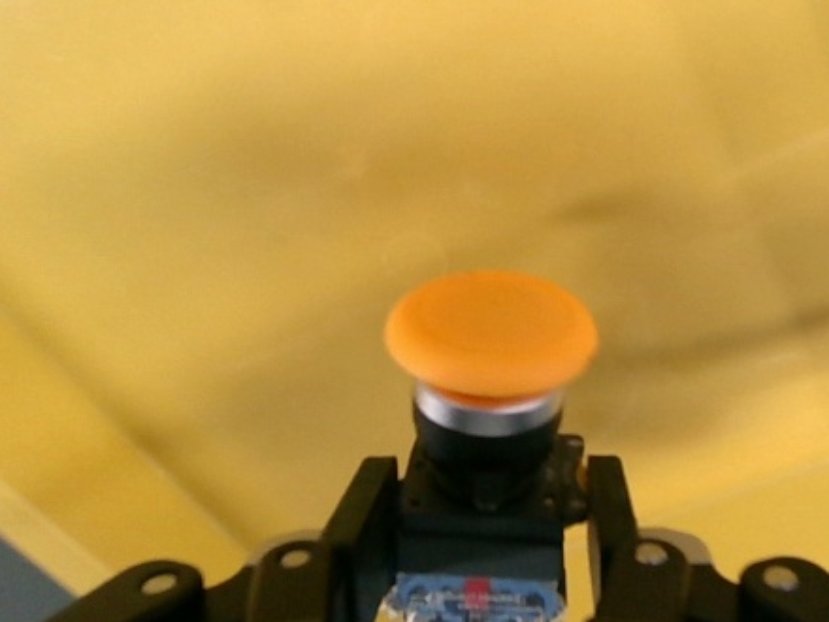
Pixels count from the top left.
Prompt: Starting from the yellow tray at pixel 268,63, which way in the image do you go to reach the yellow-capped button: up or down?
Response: Down.

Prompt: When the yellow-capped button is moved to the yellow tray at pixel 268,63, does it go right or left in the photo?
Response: Left.

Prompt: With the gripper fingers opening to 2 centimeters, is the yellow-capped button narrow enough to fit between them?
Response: No.

